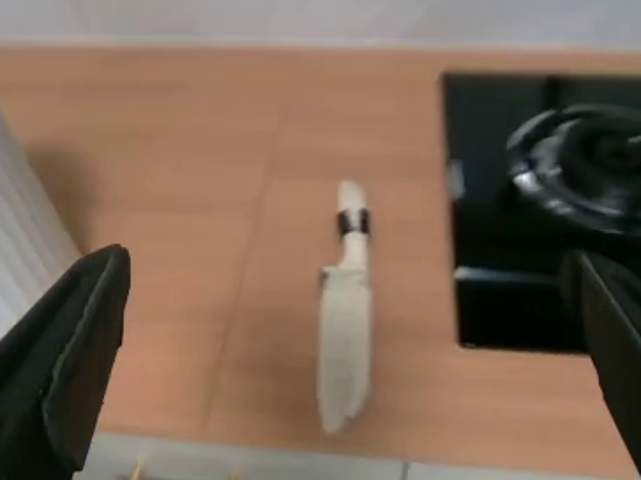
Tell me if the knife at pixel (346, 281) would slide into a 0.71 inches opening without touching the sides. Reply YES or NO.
NO.

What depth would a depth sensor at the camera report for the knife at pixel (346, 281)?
About 19.3 inches.

